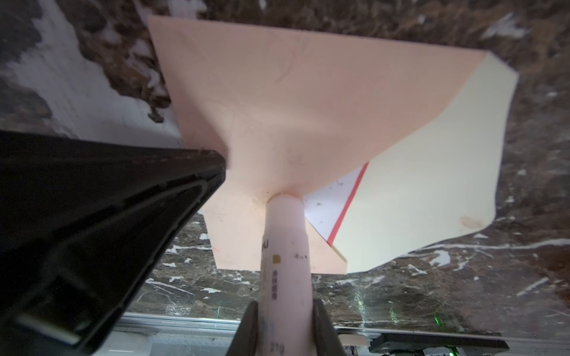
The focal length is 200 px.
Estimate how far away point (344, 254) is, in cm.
15.6
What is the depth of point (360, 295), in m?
0.209
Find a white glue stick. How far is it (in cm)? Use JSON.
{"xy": [286, 291], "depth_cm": 8.3}
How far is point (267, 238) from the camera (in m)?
0.101
